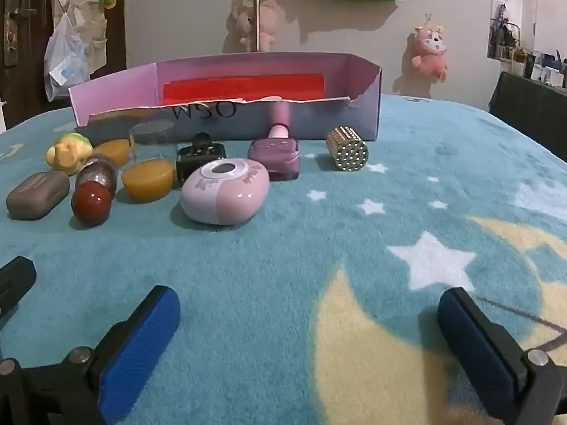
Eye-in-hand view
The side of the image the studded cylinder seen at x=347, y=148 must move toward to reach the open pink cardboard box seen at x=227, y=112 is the left.
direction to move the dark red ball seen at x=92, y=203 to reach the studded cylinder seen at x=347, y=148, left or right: right
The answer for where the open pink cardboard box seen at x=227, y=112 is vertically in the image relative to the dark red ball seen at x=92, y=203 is up.
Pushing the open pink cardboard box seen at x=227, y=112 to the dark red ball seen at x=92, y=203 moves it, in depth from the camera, closer
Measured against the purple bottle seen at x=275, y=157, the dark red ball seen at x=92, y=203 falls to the left in the image.
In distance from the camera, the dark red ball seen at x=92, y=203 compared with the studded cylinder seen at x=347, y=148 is closer.
